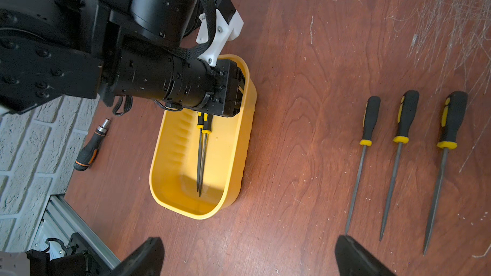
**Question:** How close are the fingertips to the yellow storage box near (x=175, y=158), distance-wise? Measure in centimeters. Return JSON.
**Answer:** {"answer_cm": 30.1}

